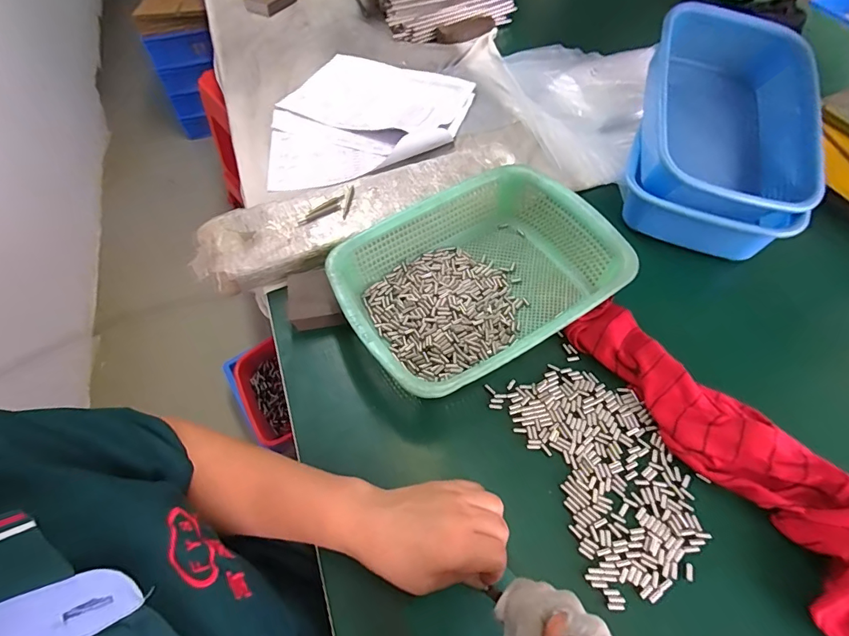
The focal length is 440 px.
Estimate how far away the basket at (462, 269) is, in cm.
50.1
